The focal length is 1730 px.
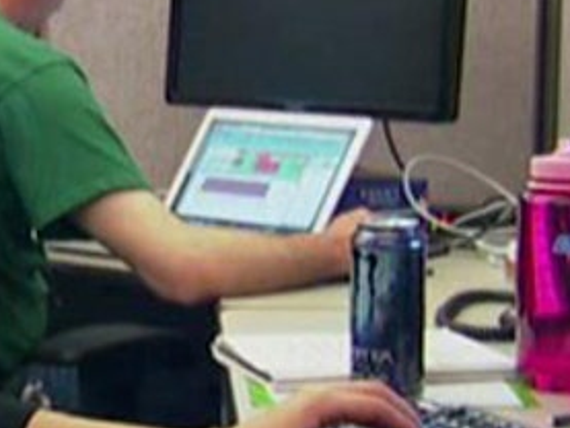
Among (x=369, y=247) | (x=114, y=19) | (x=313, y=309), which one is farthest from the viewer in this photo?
(x=114, y=19)

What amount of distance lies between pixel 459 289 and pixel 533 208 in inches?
18.4

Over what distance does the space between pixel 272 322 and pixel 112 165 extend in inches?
11.4

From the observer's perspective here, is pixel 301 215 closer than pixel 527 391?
No

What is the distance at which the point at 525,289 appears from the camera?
142 centimetres

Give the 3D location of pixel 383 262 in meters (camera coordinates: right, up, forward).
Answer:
(0.08, -0.04, 1.35)

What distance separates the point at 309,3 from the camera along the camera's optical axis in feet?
7.41

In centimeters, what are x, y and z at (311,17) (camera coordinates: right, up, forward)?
(3, 26, 226)

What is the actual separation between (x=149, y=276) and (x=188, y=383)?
323mm

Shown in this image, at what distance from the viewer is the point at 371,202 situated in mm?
2156

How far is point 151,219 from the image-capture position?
1.89m

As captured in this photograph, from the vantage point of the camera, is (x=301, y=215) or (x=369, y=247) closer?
(x=369, y=247)

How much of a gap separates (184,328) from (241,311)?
1.59ft

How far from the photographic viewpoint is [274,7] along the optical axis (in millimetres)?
2293

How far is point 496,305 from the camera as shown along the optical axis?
1767 mm

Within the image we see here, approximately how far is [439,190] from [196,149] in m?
0.42

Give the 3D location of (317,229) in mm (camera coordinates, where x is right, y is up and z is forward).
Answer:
(39, -18, 2053)

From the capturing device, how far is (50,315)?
2.31 m

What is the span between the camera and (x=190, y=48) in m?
2.38

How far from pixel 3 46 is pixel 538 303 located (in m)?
0.76

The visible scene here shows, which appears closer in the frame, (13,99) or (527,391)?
(527,391)

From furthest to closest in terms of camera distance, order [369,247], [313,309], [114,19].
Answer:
[114,19], [313,309], [369,247]

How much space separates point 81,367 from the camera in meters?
2.02
